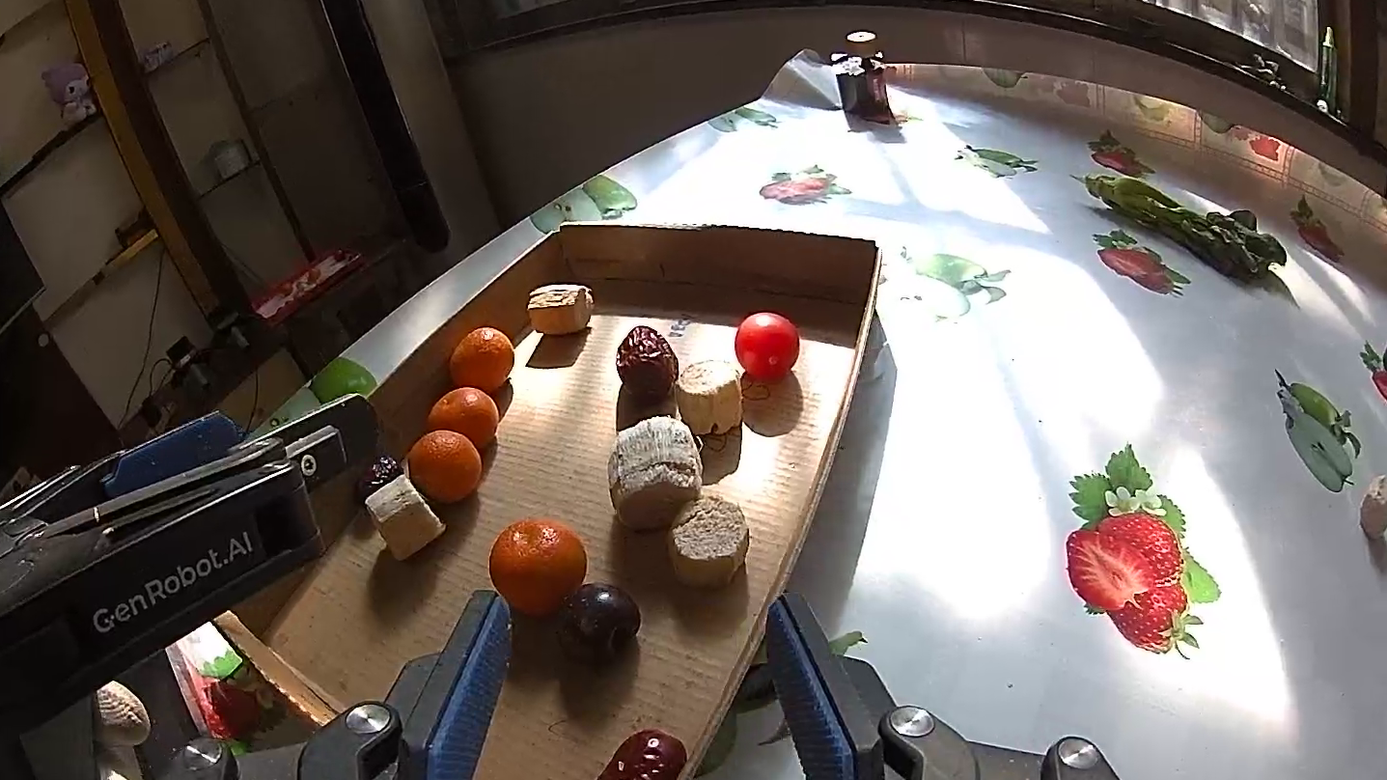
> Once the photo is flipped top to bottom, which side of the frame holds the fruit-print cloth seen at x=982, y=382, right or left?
Right
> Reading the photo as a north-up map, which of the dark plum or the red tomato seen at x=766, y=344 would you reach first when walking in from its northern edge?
The red tomato
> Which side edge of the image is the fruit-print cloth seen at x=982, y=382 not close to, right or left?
Left
